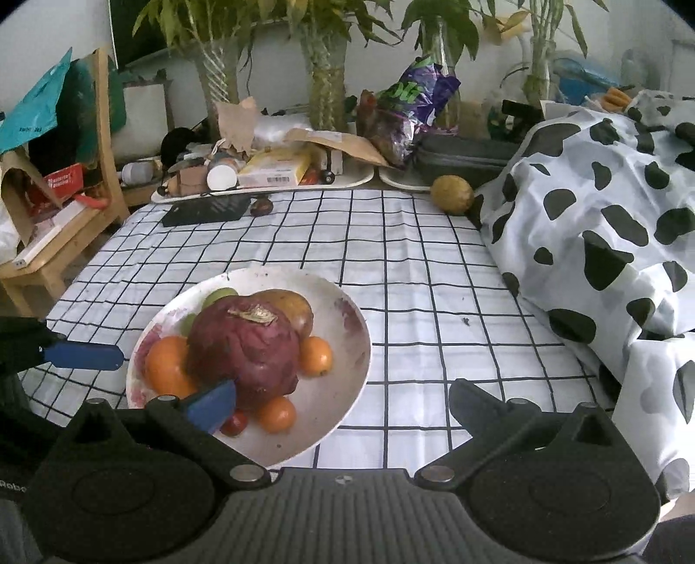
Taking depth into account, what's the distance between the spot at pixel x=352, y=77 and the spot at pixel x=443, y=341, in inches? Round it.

39 in

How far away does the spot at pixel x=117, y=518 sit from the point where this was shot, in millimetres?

Depth: 35 mm.

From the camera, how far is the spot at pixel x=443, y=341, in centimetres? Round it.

Roughly 27 cm from the viewpoint.

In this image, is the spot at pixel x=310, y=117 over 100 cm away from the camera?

No

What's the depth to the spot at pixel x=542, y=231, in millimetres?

The spot at pixel x=542, y=231 sits about 316 mm away.

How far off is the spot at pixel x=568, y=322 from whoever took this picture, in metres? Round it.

Roughly 0.25 m.

